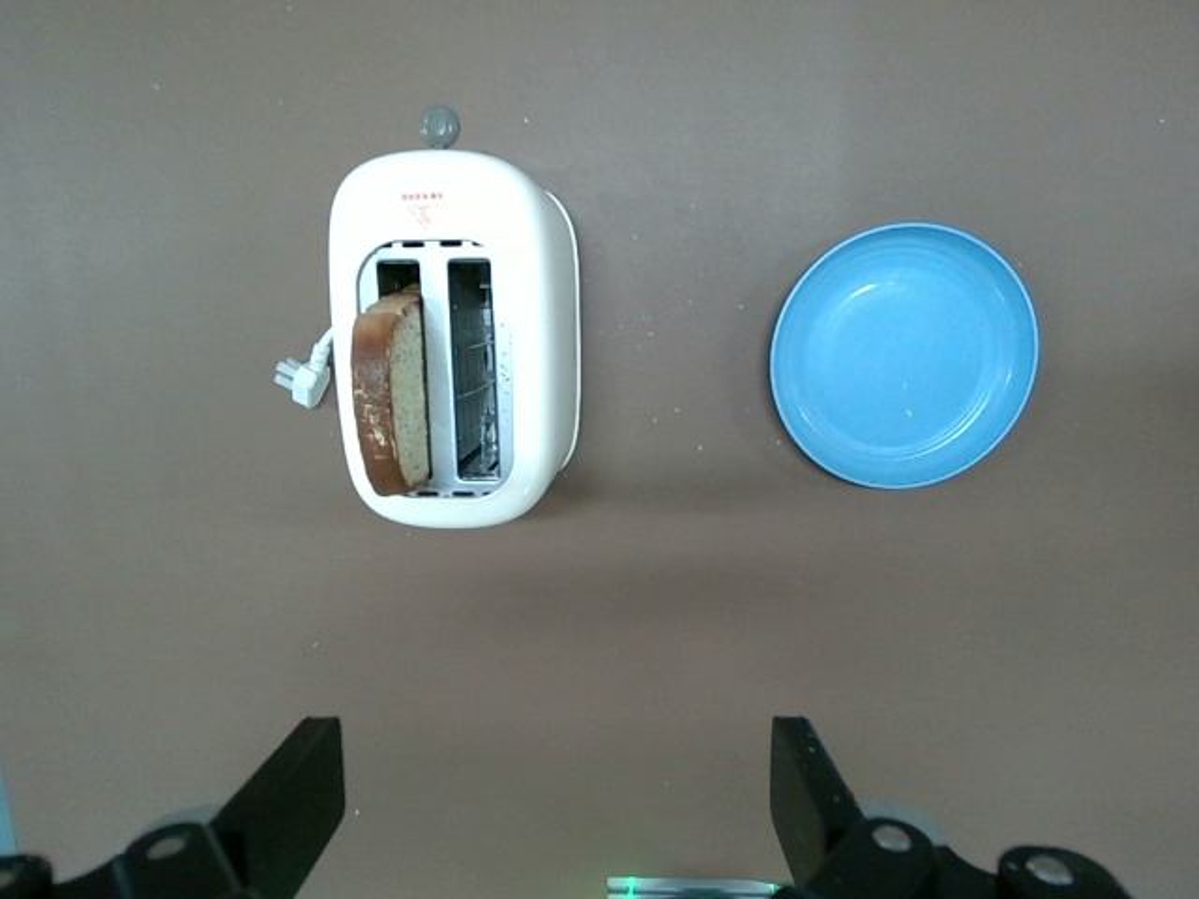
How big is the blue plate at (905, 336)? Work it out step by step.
Actual size ~ 19.8 cm
Opposite edges: (770, 355), (1036, 355)
Apparent size = 1036 - 770 = 266 px
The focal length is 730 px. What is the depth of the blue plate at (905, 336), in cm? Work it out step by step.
Distance = focal length * actual size / apparent size = 730 * 19.8 / 266 = 54.3 cm
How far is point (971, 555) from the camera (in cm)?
59.5
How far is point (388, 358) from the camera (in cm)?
36.2
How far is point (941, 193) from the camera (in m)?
0.540
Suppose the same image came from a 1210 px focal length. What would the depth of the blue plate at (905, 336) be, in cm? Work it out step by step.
Distance = focal length * actual size / apparent size = 1210 * 19.8 / 266 = 90.1 cm
